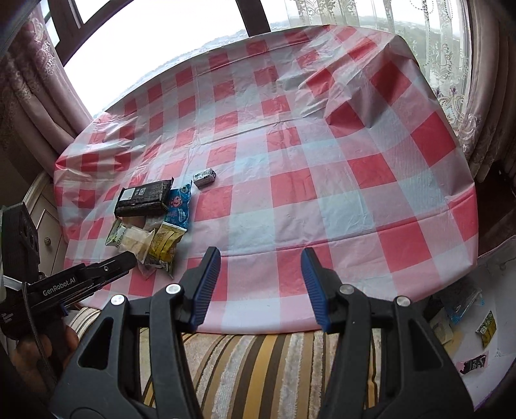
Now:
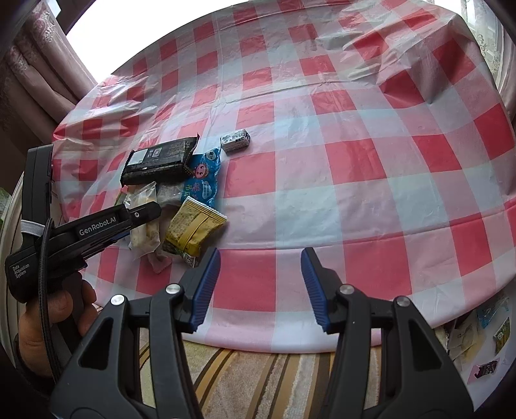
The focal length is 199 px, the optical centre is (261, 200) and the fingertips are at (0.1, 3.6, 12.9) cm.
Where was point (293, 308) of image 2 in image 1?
[239, 298]
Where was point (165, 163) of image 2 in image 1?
[148, 201]
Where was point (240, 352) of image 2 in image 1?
[199, 333]
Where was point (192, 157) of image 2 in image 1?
[170, 193]
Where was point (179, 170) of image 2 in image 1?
[158, 206]
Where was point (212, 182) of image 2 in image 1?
[185, 209]
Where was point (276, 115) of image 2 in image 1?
[237, 155]
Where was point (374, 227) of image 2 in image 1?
[302, 237]
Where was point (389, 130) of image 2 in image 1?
[326, 158]
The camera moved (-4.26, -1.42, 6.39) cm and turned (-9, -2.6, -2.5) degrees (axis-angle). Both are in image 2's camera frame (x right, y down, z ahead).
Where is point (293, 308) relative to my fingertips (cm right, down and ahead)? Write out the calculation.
In image 1: (239, 298)
Lens distortion: too large to triangulate
Depth by eye: about 13.7 cm
Right of the camera: about 2.5 cm
Down from the camera: about 8.4 cm
From the fingertips = (right, down, depth) - fingertips = (2.5, 8.4, 13.7) - (0.1, 3.6, 12.9) = (2.4, 4.8, 0.8) cm
Between the fingers? no
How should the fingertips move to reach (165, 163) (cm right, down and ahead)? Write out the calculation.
In image 1: (148, 201)
Lens distortion: too large to triangulate
Depth by eye: about 21.4 cm
Right of the camera: about -11.3 cm
Down from the camera: about -4.4 cm
From the fingertips = (right, down, depth) - fingertips = (-11.3, -4.4, 21.4) - (0.1, 3.6, 12.9) = (-11.4, -8.0, 8.5) cm
Between the fingers? no
